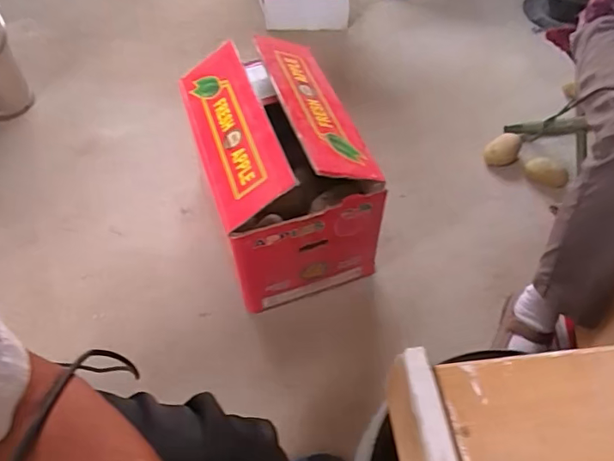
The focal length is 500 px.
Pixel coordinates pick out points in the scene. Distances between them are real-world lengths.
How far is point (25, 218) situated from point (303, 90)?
718mm

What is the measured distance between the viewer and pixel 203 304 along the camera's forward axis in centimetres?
94.4

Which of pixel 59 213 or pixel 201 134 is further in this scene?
pixel 59 213

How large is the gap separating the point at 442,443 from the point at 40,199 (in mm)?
1087

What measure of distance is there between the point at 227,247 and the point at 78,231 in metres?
0.346

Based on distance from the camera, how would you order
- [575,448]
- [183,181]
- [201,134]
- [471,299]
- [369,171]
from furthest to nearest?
[183,181]
[471,299]
[201,134]
[369,171]
[575,448]

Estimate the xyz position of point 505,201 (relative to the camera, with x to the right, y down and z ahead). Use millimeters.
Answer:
(424, -62, 1076)

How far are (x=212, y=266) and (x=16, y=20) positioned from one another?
0.975m

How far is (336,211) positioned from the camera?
77.9 cm

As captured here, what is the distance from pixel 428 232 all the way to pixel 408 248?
57 millimetres

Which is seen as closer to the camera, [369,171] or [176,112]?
[369,171]

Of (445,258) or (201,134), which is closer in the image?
(201,134)

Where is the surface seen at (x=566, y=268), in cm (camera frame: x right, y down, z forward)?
(38.9, 5.7, 75.5)

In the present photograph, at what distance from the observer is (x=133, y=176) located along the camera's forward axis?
1132 millimetres

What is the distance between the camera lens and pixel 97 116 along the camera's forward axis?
1289 millimetres

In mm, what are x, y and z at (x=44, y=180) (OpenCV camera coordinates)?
(-625, -119, 1195)

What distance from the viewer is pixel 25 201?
46.04 inches

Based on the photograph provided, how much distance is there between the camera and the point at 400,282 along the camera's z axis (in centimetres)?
101.7

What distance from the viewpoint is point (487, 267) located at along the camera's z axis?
100.5cm

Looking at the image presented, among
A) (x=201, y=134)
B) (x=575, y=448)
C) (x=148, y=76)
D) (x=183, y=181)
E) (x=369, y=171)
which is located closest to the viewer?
(x=575, y=448)

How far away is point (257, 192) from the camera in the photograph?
735mm

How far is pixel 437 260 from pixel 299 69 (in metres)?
0.472

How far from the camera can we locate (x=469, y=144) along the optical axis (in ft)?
4.010
